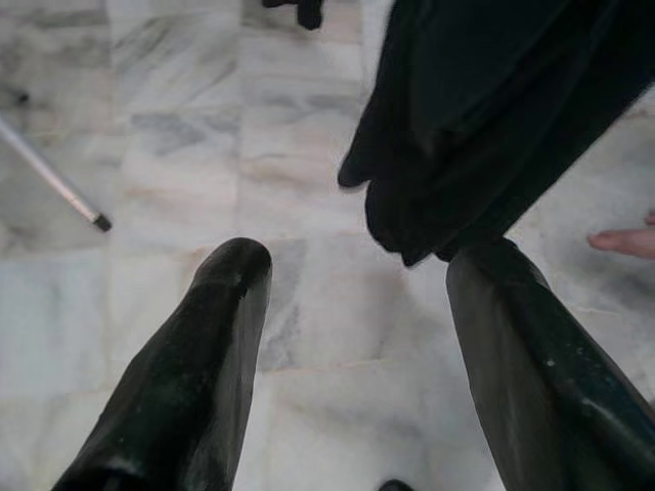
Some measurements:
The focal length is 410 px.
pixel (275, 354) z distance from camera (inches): 29
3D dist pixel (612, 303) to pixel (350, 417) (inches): 19
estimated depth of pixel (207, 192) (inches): 33
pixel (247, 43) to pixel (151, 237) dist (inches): 20
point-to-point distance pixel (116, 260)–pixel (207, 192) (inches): 9
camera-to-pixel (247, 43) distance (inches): 38
